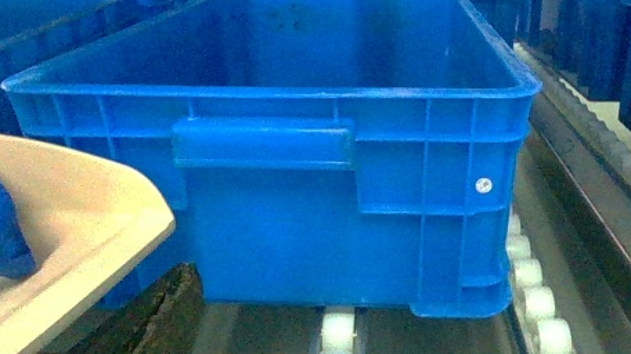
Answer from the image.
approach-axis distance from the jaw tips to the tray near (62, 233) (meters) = 0.177
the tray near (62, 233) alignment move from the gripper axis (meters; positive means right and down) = (-0.194, 0.128)
